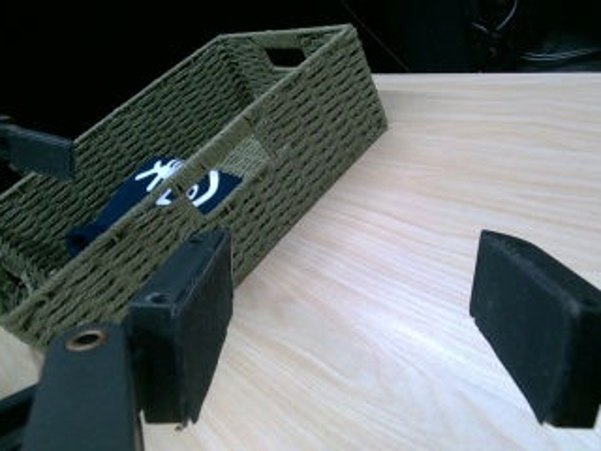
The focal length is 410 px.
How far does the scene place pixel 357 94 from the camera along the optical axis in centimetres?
41.7

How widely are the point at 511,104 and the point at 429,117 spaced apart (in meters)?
0.082

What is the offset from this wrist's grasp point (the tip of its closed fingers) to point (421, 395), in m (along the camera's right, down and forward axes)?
(0.061, 0.097, 0.133)

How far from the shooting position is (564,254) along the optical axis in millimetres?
269

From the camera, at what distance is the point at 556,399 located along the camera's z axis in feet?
0.226

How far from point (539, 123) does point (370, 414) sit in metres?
0.298

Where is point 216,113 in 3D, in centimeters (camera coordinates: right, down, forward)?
(-12.1, -16.3, 59.7)

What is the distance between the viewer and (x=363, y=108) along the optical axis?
0.427 m

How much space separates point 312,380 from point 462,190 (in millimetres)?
201

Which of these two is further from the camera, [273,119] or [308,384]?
[273,119]

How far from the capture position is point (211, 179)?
1.394 ft

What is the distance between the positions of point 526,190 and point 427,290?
0.118 metres

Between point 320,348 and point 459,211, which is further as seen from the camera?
point 459,211

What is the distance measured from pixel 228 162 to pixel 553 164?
0.380 m

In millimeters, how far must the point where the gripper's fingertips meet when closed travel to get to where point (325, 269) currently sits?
239

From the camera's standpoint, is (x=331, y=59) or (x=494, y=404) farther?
(x=331, y=59)

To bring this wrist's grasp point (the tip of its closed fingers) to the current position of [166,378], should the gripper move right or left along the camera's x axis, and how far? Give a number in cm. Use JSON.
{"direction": "left", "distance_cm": 3.5}

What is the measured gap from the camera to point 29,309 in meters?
0.275

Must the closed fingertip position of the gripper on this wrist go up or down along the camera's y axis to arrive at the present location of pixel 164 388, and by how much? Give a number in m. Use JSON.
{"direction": "down", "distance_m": 0.021}

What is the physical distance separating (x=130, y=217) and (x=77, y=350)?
0.832 feet

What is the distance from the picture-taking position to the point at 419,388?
0.816ft

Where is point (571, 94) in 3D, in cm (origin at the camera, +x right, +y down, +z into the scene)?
(25.6, -12.3, 37.4)

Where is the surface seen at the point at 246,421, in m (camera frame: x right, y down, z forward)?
(-0.037, 0.135, 0.281)

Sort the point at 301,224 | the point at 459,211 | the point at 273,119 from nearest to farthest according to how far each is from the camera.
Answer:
the point at 459,211 → the point at 273,119 → the point at 301,224

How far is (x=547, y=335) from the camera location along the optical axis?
0.230ft

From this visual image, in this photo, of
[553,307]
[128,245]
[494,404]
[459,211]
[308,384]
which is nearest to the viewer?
[553,307]

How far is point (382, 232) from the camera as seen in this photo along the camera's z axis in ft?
1.158
